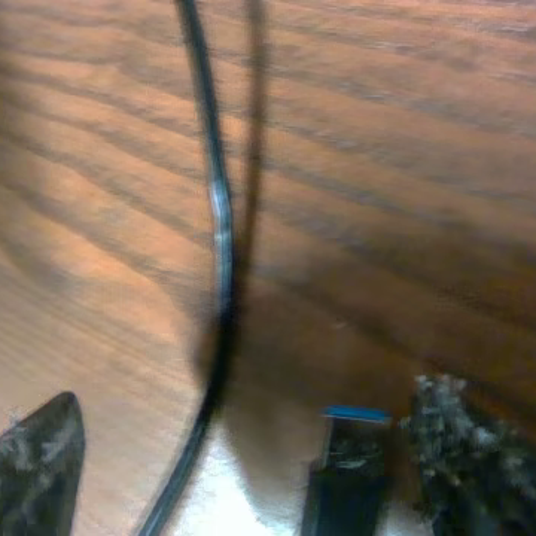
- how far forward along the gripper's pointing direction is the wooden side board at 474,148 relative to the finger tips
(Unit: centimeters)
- 2.7cm
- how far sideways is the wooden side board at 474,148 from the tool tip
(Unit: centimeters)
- right: 4.8cm
